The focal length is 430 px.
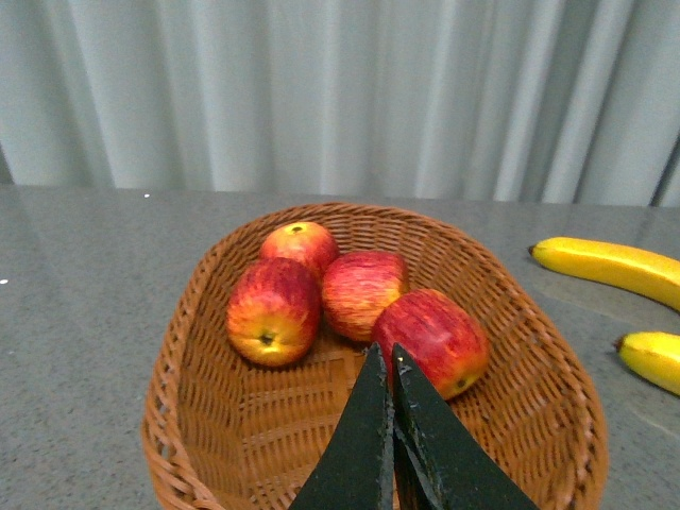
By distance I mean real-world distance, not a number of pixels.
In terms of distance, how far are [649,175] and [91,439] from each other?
73.6 cm

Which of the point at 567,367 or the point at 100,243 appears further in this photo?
the point at 100,243

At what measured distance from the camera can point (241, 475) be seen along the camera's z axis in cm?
22.9

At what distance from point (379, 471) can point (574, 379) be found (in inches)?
8.17

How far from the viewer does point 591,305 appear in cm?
40.9

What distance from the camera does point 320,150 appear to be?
1.988 ft

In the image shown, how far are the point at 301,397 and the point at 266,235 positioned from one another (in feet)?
0.548

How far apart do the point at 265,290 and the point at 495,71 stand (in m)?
0.481

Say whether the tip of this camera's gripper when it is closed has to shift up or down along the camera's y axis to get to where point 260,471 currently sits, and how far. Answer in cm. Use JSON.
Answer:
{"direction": "down", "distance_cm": 9.6}

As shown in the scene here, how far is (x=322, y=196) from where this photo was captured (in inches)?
25.13

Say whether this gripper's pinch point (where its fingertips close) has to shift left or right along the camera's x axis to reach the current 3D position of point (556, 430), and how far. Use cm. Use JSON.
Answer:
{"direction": "right", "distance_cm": 10.4}

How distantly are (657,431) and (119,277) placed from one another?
0.470 meters

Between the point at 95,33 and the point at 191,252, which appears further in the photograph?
the point at 95,33

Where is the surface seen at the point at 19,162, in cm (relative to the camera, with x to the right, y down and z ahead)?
(-47.2, -14.6, 61.9)

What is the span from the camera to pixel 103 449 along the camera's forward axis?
260 mm

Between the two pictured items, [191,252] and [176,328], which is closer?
[176,328]

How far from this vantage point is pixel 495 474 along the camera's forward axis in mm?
62

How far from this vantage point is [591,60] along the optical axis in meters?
0.532

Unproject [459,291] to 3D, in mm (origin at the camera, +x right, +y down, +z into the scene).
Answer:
(101, 26, 358)

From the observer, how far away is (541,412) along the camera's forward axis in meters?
0.236

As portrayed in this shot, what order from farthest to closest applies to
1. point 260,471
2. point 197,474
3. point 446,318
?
point 446,318
point 260,471
point 197,474

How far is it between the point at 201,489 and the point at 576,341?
32.4 centimetres

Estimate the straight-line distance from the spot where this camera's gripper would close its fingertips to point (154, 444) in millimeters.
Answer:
141

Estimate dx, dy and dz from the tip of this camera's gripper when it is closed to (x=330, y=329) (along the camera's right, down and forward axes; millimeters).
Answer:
(-16, 34, 243)

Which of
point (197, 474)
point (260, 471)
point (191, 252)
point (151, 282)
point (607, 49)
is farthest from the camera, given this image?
point (607, 49)

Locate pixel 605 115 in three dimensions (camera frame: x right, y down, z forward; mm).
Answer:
(375, -206, 594)

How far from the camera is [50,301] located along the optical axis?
15.36 inches
